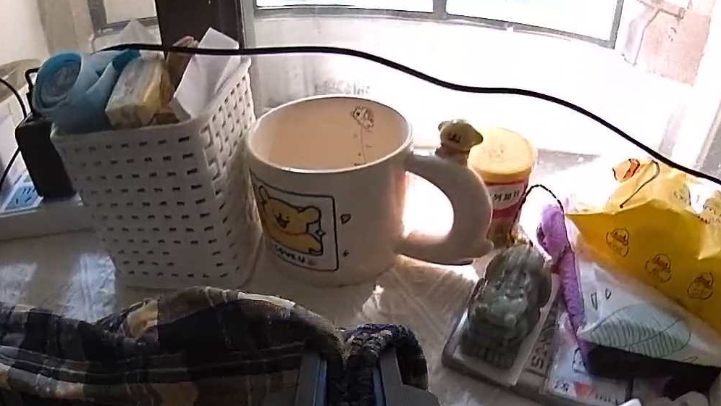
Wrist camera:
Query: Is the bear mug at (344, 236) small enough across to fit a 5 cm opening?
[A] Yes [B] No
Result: [B] No
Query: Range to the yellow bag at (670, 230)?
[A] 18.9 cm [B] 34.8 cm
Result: [A] 18.9 cm
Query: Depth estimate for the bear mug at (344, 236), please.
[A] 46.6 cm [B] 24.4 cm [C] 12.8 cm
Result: [B] 24.4 cm
